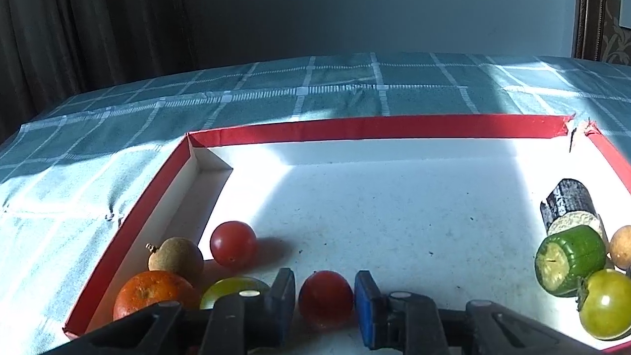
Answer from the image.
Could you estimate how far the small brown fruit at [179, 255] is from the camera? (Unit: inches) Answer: 6.9
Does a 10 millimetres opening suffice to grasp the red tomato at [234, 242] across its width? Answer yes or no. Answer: No.
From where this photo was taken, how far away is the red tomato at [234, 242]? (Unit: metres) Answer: 0.191
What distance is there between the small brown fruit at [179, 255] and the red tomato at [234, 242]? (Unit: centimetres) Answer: 3.1
